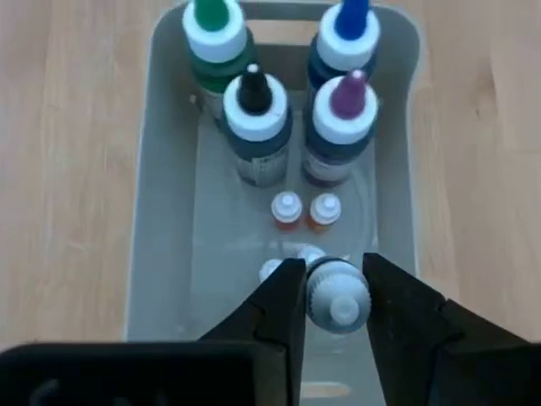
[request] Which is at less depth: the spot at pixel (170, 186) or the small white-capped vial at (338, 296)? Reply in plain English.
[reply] Of the spot at pixel (170, 186) and the small white-capped vial at (338, 296), nearest the camera position is the small white-capped vial at (338, 296).
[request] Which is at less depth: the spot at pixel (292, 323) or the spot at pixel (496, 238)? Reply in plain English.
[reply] Of the spot at pixel (292, 323) and the spot at pixel (496, 238), nearest the camera position is the spot at pixel (292, 323).
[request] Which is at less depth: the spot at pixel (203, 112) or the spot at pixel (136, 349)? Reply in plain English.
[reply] Of the spot at pixel (203, 112) and the spot at pixel (136, 349), nearest the camera position is the spot at pixel (136, 349).
